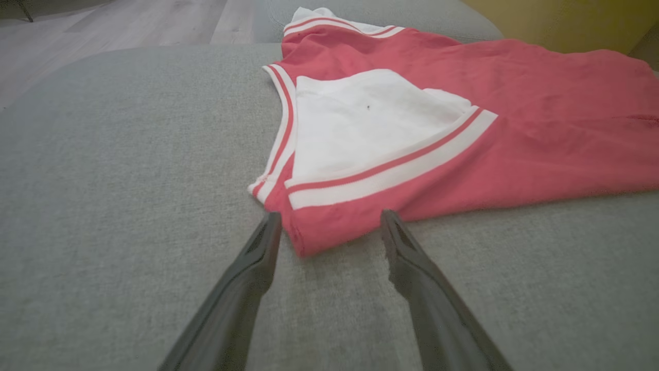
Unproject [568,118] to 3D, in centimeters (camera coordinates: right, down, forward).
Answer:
(19.0, -6.3, 19.3)

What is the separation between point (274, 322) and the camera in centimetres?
10.3

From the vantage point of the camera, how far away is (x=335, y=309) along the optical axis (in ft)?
0.35

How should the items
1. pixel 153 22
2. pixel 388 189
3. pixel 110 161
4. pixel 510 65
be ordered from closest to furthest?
pixel 388 189
pixel 110 161
pixel 510 65
pixel 153 22

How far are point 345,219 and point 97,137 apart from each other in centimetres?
17.8

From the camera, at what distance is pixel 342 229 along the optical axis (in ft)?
0.38

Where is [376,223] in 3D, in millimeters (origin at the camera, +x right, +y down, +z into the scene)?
(22, 13, 122)

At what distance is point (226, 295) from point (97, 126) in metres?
0.19

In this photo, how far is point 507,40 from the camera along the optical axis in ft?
1.00

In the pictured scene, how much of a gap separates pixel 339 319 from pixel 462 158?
0.364 ft

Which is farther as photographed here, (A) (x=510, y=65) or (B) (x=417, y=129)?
(A) (x=510, y=65)

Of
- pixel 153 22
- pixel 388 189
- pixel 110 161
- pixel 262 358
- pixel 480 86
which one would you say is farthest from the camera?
pixel 153 22

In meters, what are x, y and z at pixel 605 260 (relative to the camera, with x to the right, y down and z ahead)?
(0.154, 0.036, 0.133)

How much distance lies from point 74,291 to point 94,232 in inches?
1.15

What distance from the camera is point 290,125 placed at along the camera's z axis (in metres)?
0.17

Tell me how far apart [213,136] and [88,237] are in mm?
87

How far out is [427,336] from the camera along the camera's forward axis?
2.58 inches

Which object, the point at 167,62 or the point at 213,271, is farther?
the point at 167,62

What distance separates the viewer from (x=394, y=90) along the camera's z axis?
0.17 m

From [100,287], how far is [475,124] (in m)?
0.22

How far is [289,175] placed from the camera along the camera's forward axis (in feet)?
0.45

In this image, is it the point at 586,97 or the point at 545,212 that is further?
the point at 586,97

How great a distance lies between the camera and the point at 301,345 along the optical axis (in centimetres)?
9.9
